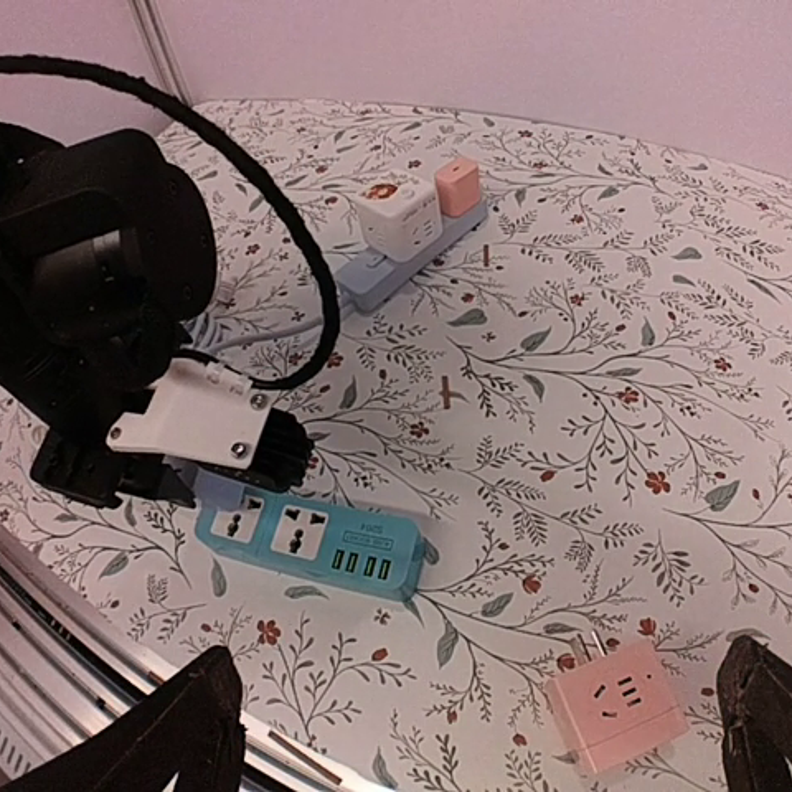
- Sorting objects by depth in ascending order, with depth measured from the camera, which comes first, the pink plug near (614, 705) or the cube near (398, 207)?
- The pink plug
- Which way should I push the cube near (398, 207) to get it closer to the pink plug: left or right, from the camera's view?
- Right
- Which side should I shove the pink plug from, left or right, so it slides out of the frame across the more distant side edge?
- Right
